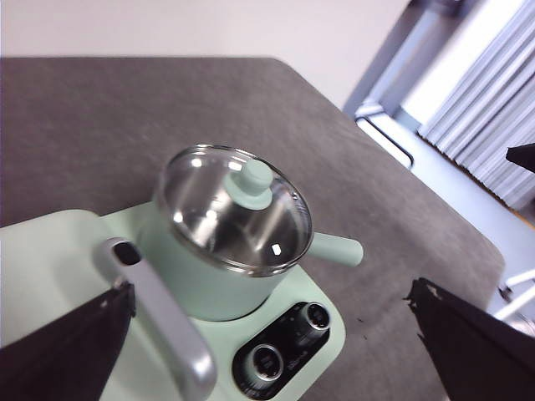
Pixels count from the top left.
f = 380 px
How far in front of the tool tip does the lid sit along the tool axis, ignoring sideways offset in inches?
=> 8.6
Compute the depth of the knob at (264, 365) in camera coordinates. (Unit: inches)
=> 13.3
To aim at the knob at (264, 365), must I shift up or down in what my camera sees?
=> down
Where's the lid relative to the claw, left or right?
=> left
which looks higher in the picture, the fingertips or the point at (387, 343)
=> the fingertips
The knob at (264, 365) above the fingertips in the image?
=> no
